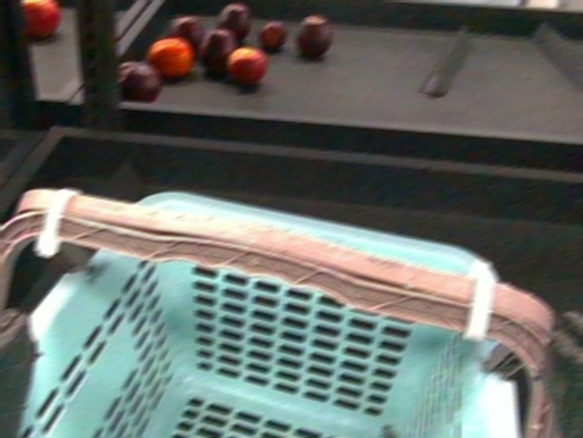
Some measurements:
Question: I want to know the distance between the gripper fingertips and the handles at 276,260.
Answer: 192 mm

